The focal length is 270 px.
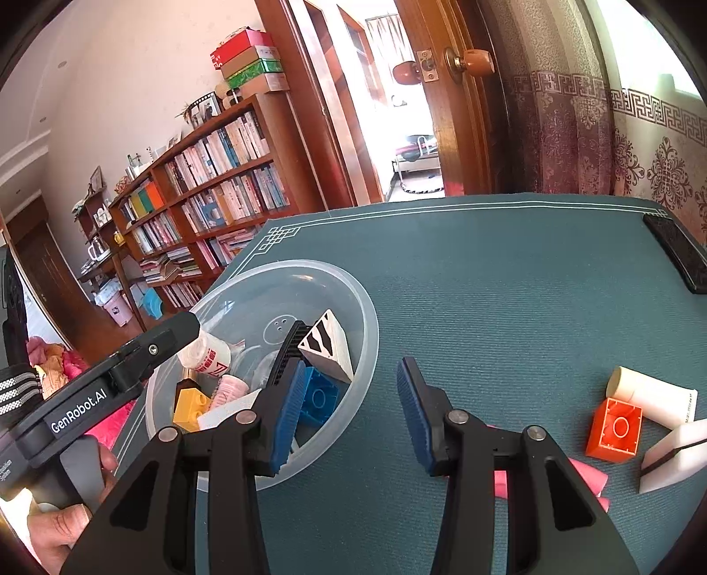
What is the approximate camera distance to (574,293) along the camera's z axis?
0.18m

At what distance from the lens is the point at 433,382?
0.17 m

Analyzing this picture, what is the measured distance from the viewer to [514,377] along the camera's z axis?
0.15 metres

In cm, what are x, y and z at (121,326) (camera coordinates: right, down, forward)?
(-241.0, 32.9, 210.0)

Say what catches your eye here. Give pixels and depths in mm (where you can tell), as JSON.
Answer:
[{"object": "orange brick", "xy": [614, 429]}, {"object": "bench", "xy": [508, 274], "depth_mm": 223}, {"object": "clear bowl", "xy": [369, 336]}]

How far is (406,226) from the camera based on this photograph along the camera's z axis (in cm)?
34.4

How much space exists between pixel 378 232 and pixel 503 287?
0.19 metres

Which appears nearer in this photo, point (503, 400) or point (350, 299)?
point (503, 400)

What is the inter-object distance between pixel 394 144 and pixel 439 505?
2.97m

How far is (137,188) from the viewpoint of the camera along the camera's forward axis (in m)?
1.30

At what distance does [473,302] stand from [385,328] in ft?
0.26

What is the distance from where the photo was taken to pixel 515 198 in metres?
0.32

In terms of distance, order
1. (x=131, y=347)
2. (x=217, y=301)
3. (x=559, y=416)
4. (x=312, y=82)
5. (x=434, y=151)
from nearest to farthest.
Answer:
(x=131, y=347) < (x=559, y=416) < (x=217, y=301) < (x=312, y=82) < (x=434, y=151)

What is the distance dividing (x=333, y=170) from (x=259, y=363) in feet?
3.63

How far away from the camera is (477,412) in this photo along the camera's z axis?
0.14 metres

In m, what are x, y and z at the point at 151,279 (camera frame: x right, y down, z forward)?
(-1.542, -0.123, 1.702)

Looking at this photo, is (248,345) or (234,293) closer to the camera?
(248,345)

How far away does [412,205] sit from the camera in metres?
0.39
